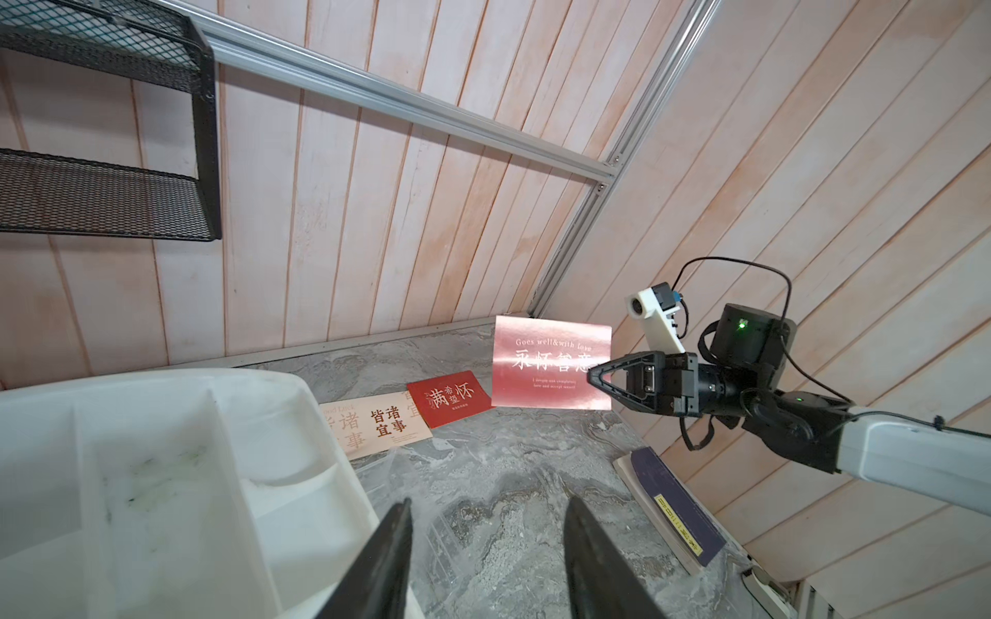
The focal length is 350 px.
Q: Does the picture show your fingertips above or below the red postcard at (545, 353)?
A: below
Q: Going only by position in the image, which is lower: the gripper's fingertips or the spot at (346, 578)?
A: the spot at (346, 578)
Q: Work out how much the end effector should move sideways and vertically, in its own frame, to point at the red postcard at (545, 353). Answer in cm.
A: right: 6.5 cm / down: 12.1 cm
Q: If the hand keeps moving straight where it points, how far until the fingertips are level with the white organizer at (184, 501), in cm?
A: ~6.5 cm
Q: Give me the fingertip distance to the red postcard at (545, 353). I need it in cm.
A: ~29.8 cm
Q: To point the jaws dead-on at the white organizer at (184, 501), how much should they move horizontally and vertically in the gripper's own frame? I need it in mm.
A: left: 167 mm / down: 83 mm
